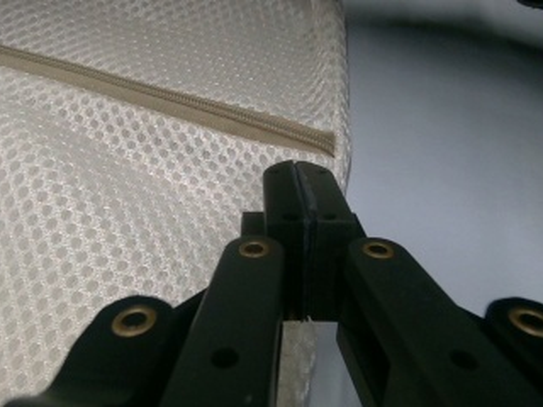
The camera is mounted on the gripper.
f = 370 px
[request] The surface at <182, 287> or the bag located at <134, 168>, farther from camera?
[reply] The bag located at <134, 168>
[request] please estimate depth for the surface at <387, 170>
[reply] 12.4 cm
[request] Is the surface at <231, 217> less than 6 cm away from where the picture was taken?
[reply] No
[request] Quick one: depth of the surface at <333, 302>?
[reply] 8.1 cm
[request] From this vantage point, how far off is the surface at <443, 148>?
[reply] 13.0 cm
[request] Determine the distance from the surface at <333, 302> to the bag located at <134, 168>.
[reply] 6.9 cm
[request] What's the depth of the surface at <139, 77> in this frame?
[reply] 12.6 cm
